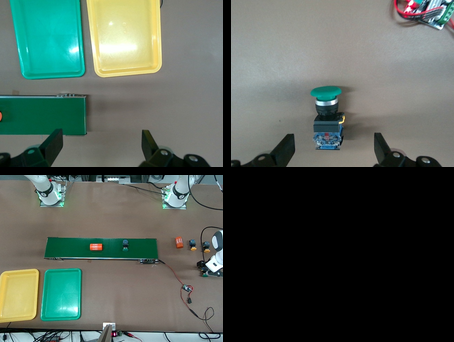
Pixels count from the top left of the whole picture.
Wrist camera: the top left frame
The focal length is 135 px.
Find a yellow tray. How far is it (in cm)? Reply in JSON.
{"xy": [123, 36], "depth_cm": 53.2}
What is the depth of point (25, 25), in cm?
52.4
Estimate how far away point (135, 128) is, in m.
0.594
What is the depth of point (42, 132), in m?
0.520
